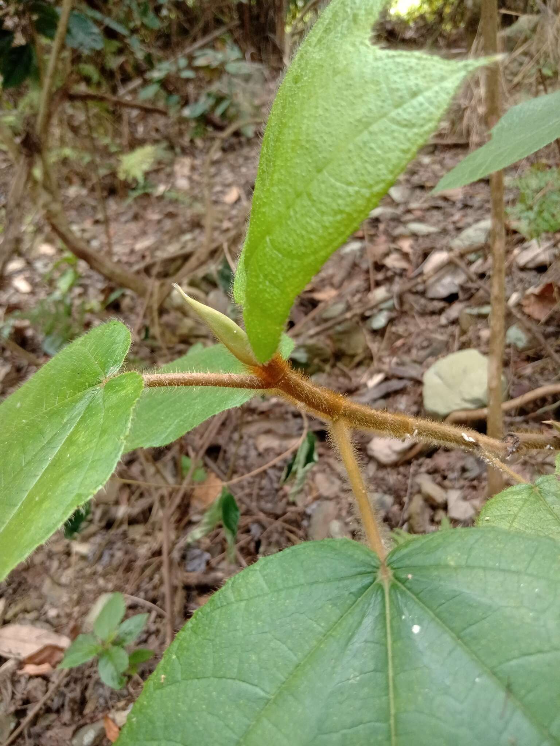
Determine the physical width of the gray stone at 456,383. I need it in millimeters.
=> 89 millimeters
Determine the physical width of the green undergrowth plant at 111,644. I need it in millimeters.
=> 81 millimeters
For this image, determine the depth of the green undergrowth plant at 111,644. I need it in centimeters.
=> 73.1 centimeters
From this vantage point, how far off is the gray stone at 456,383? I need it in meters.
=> 0.836 meters
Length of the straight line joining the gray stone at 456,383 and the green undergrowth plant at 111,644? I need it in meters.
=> 0.463 meters
